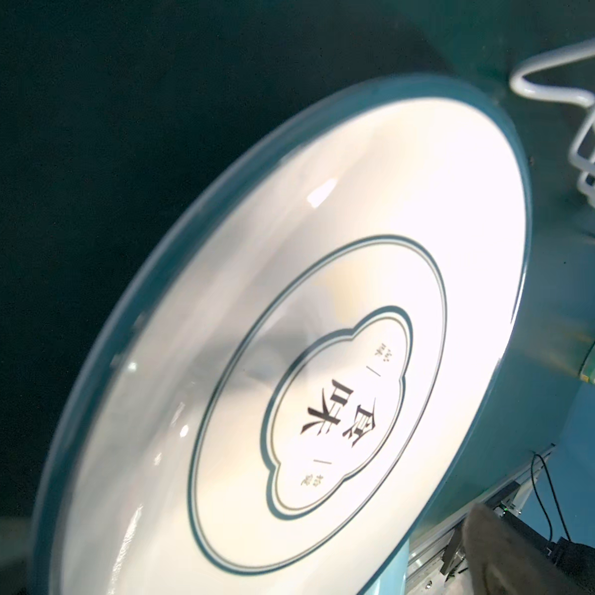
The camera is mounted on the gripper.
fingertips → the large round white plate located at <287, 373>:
0.040 metres
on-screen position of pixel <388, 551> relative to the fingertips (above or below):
below
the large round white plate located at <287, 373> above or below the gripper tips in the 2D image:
above
